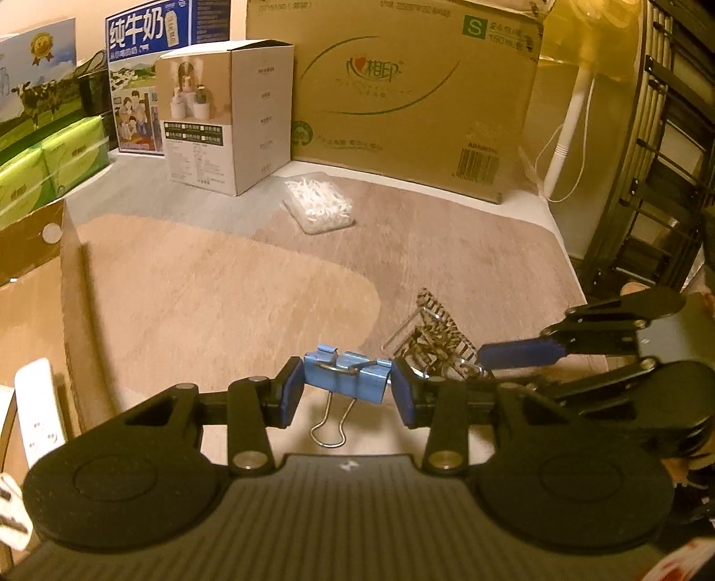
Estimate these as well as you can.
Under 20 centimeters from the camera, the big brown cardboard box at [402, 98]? no
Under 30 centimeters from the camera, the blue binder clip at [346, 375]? yes
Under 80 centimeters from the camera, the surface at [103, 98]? yes
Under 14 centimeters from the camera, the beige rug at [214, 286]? no
